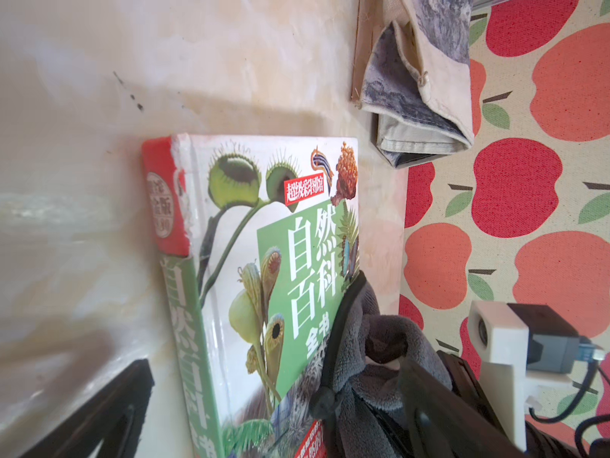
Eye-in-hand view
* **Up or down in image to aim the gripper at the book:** up
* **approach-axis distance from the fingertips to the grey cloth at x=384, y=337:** 8.4 cm
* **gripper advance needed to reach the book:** 4.9 cm
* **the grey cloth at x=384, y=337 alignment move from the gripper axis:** right: 8.9 cm, then down: 8.3 cm
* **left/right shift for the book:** left: 0.9 cm
